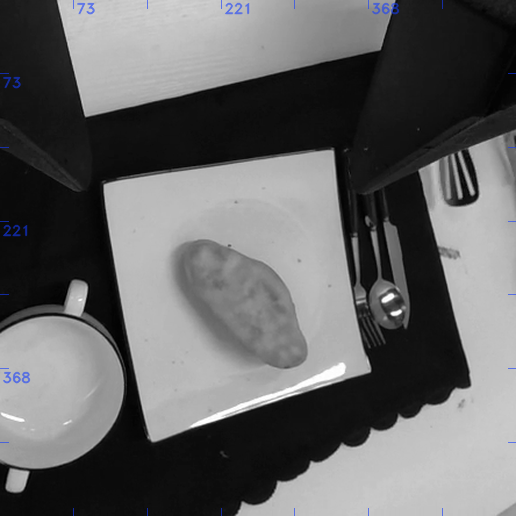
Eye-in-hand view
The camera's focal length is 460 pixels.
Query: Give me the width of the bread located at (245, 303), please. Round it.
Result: approximately 6 cm
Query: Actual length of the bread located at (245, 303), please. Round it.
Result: approximately 13 cm
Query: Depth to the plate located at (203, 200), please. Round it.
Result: approximately 38 cm
